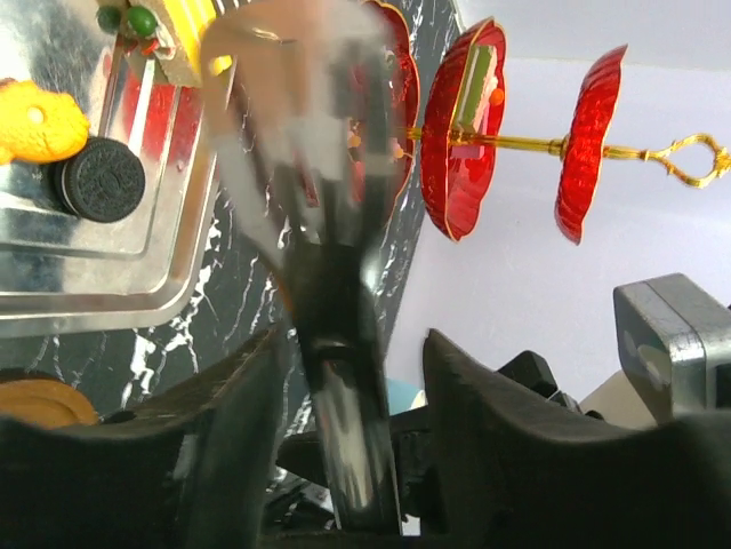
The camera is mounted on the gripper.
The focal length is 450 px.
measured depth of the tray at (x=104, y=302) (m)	0.265
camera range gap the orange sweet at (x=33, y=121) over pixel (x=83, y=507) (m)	0.152
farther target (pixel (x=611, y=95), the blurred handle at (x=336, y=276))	pixel (x=611, y=95)
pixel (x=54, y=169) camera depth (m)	0.225
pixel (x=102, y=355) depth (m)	0.279
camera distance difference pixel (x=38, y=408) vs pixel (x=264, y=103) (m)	0.139
